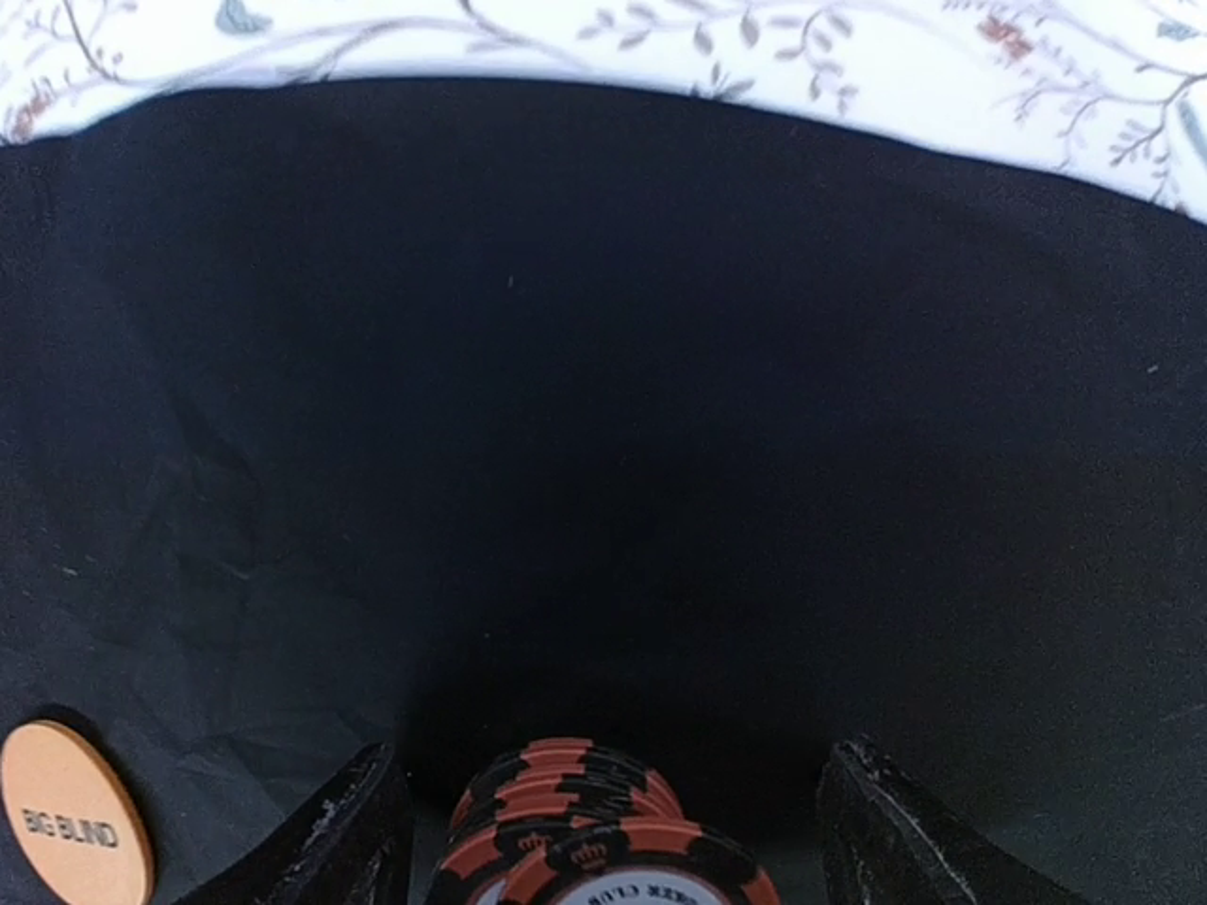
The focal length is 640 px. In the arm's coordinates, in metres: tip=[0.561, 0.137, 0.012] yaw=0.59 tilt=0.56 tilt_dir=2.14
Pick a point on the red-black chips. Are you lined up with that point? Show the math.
Red-black chips: pixel (585, 858)
Spot straight below the gripper: (615, 777)
Offset right in the image: about -0.004 m
Offset up in the image: about 0.000 m
Image right, in the arm's axes = (cos(yaw), sin(yaw)) = (cos(0.59), sin(0.59)) = (0.831, 0.556)
Image up, in the arm's axes = (-sin(yaw), cos(yaw)) = (-0.556, 0.831)
Move = offset right * image right + offset up * image up = -0.004 * (0.831, 0.556) + 0.000 * (-0.556, 0.831) = (-0.003, -0.002) m
Goal = tip + move = (0.561, 0.137) + (-0.003, -0.002) = (0.558, 0.135) m
Distance to move = sqrt((-0.003)^2 + (-0.002)^2) = 0.004 m
Lined up (within 0.02 m)? 0.004 < 0.02, so yes
